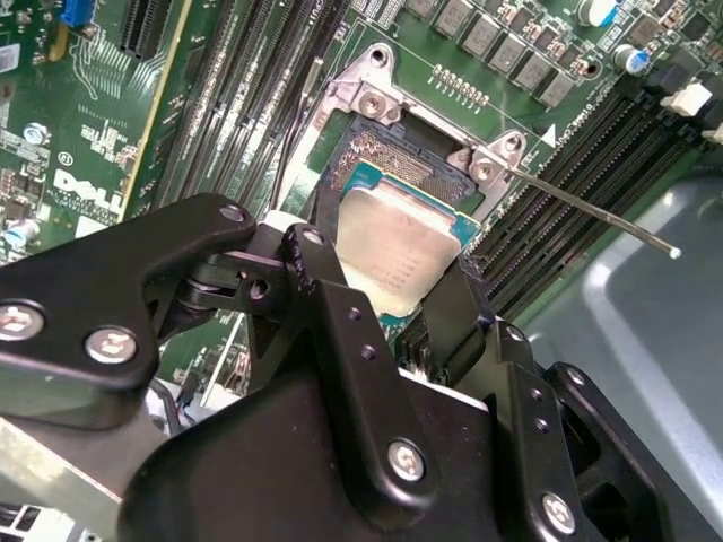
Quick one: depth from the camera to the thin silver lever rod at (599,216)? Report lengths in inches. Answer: 4.6 inches
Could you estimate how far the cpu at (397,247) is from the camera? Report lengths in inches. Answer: 5.7 inches
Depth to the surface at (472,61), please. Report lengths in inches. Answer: 5.6 inches
